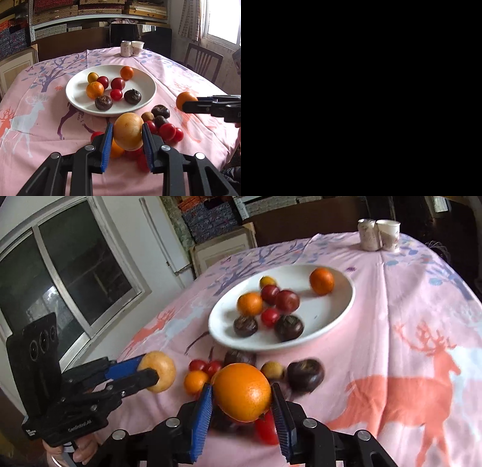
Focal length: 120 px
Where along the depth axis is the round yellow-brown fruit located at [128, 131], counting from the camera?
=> around 4 inches
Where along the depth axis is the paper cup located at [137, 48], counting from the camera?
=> around 24 inches
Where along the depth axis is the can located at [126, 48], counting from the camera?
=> around 24 inches
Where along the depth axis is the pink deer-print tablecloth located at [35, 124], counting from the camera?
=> around 9 inches
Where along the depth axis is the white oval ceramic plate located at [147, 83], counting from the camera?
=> around 14 inches
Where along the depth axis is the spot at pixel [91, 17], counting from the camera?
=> around 42 inches
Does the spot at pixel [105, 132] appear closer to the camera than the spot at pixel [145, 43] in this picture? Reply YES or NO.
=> YES
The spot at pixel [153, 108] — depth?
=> around 10 inches
